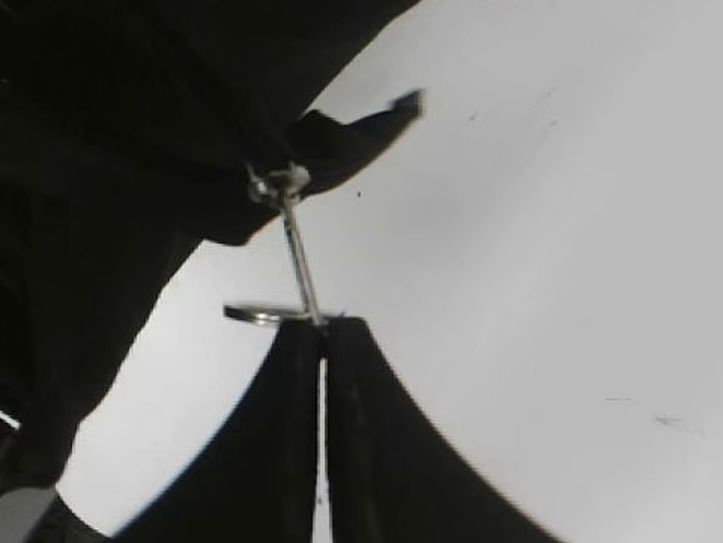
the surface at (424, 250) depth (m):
0.31
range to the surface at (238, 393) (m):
0.32
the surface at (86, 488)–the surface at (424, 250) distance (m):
0.18
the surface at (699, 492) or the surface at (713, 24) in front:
surface at (713, 24)
